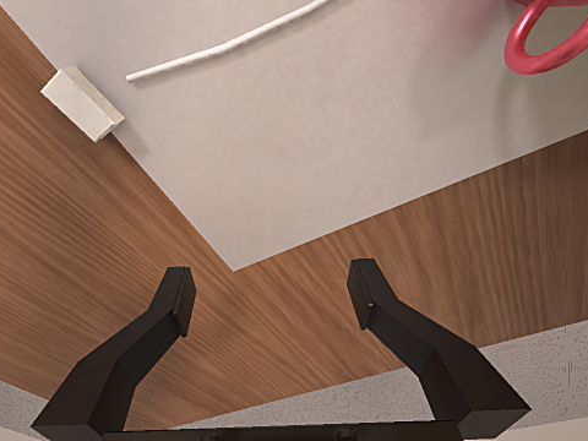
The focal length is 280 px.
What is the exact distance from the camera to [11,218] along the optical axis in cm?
25.8

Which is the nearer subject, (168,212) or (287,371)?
(168,212)

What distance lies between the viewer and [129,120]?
0.706 ft

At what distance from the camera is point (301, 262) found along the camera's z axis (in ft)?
1.059

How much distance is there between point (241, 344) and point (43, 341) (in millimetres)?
295

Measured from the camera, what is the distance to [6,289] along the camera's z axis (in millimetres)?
315

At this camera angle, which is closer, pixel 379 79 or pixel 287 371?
pixel 379 79

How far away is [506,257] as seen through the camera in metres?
0.340

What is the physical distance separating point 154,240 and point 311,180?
17.7 centimetres

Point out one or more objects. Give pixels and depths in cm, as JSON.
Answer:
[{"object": "block", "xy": [82, 103], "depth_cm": 18.7}]

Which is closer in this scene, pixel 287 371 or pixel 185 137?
pixel 185 137

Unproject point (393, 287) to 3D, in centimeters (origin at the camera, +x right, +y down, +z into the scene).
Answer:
(11.9, 8.1, 35.8)

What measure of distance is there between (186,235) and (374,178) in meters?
0.194

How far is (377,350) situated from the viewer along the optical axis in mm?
442

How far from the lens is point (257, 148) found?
23.9 centimetres

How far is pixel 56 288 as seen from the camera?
31.9 cm

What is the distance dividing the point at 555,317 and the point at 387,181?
1.112 feet

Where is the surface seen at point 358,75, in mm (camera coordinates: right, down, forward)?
(46, -107, 214)
